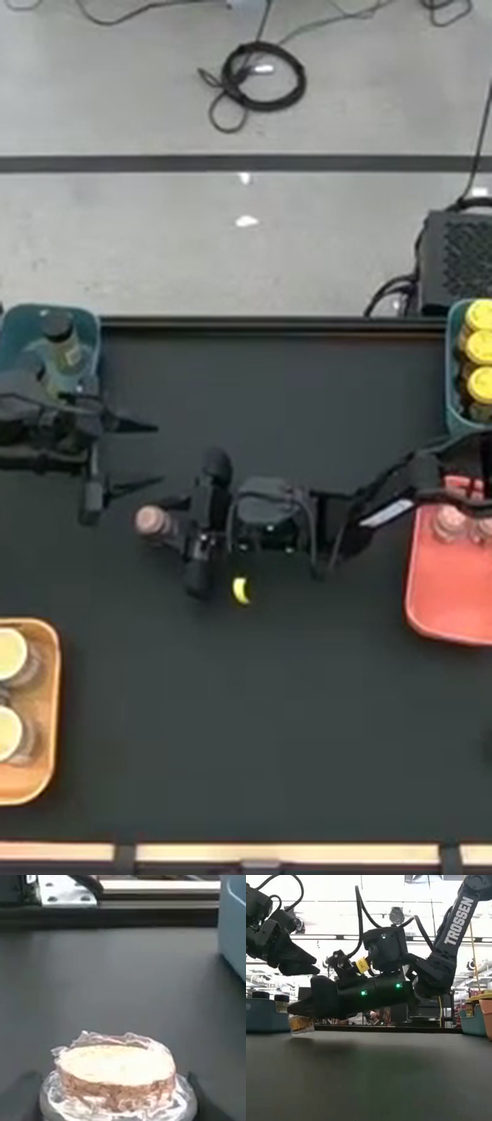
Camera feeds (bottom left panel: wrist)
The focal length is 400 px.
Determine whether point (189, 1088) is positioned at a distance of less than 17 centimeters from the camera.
yes

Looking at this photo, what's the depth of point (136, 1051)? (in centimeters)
9.4 centimeters

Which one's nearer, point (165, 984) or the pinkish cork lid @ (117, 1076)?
the pinkish cork lid @ (117, 1076)

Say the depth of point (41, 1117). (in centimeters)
8.9 centimeters

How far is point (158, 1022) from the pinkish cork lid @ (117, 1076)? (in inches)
5.9 inches

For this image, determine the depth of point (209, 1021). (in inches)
9.4 inches

